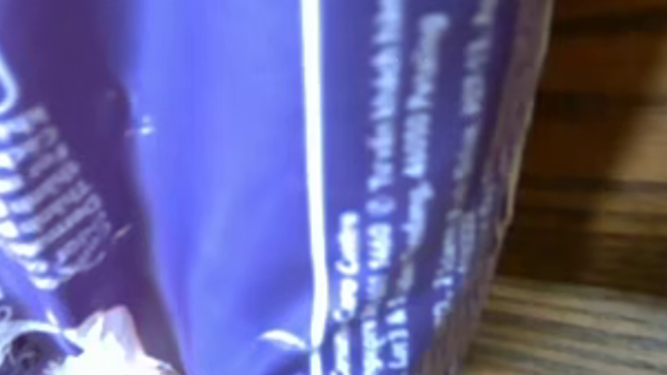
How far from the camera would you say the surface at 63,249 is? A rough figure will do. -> Around 4 in.
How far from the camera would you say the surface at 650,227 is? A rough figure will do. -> Around 3 in.
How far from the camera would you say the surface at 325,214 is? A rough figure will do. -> Around 3 in.
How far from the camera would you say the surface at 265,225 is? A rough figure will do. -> Around 3 in.
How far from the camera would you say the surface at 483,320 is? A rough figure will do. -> Around 4 in.
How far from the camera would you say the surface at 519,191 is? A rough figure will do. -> Around 4 in.
